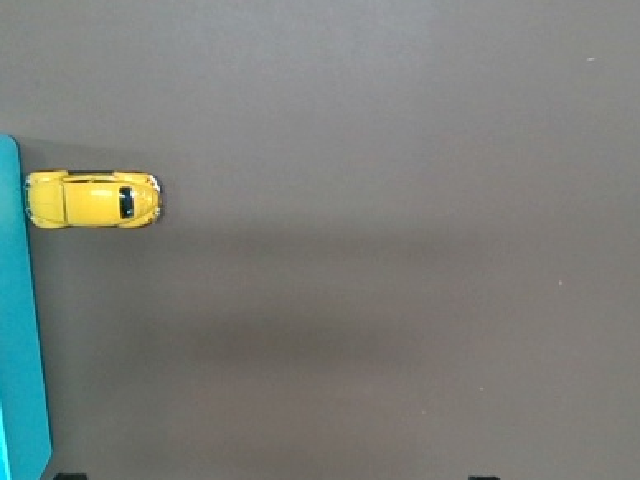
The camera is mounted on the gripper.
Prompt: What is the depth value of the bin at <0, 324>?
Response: approx. 19in

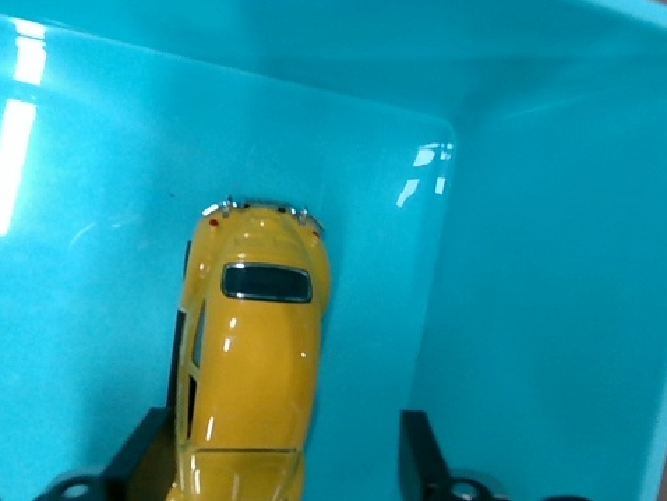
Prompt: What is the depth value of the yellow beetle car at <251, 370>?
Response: approx. 6in

